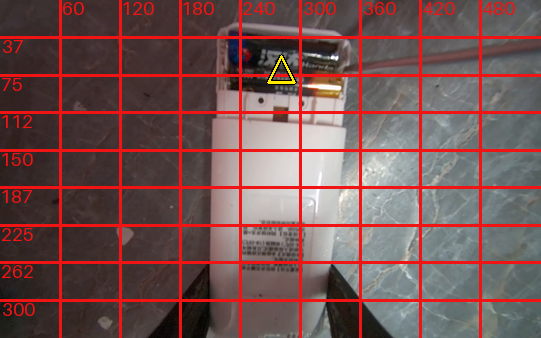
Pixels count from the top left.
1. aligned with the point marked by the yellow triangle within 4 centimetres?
No
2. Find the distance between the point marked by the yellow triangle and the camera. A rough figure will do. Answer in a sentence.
The point marked by the yellow triangle sits 7 centimetres from the camera.
